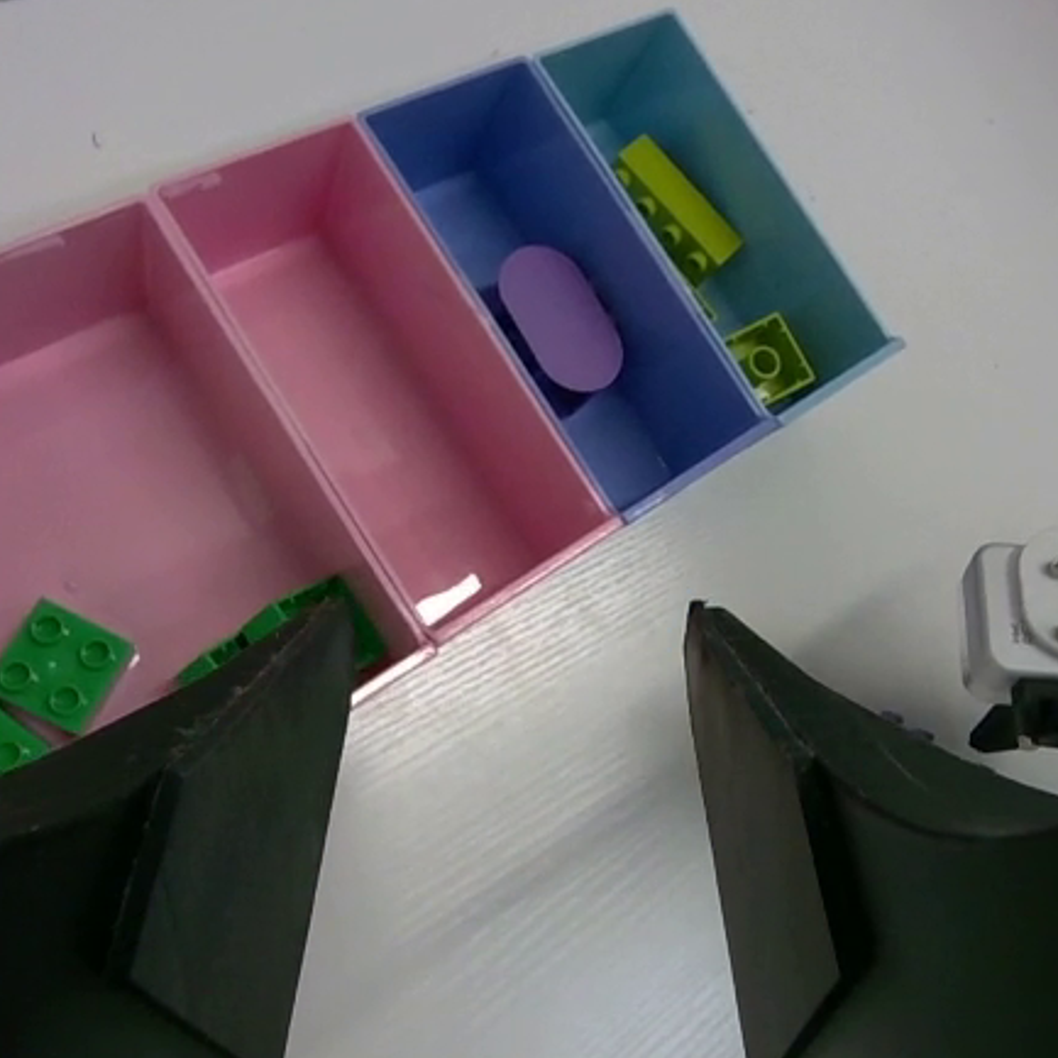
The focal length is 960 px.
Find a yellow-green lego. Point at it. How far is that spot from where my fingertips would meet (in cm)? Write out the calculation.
Where the fingertips would meet: pixel (515, 626), depth ≈ 14.9 cm
Yellow-green lego: pixel (692, 230), depth ≈ 40.4 cm
Forward = object depth - fingertip depth = 40.4 - 14.9 = 25.5 cm
Right of the fingertips ≈ 6.3 cm
Down from the fingertips ≈ -13.5 cm
Distance = sqrt(forward^2 + right^2 + down^2) = sqrt(25.5^2 + 6.3^2 + (-13.5)^2) = 29.5 cm
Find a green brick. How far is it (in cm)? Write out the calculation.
Position in the image: (64, 663)
Edges: (10, 643), (108, 692)
Span in pixels = sqrt((108 - 10)^2 + (692 - 643)^2) = 110 px
True span ≈ 3.2 cm
Distance from the camera = focal length * true span / span in pixels = 960 * 3.2 / 110 = 27.9 cm
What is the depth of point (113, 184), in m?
0.36
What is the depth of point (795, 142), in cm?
48.8
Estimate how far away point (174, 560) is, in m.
0.33
